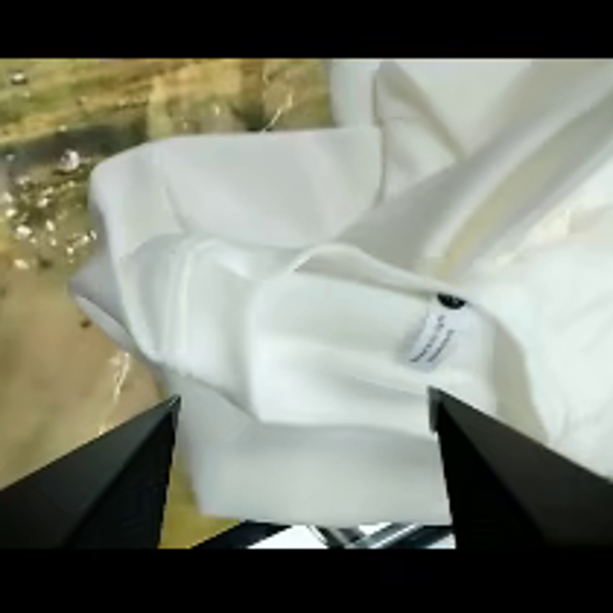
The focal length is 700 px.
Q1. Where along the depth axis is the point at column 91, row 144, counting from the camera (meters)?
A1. 0.317 m.

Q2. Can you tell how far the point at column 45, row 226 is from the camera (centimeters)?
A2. 31.3 cm.

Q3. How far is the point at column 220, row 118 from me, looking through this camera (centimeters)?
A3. 33.9 cm.

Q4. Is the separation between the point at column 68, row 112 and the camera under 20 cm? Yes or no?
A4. No.

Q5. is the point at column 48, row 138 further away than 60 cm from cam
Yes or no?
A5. No.

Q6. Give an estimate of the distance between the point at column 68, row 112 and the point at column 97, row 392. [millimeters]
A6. 129 mm.

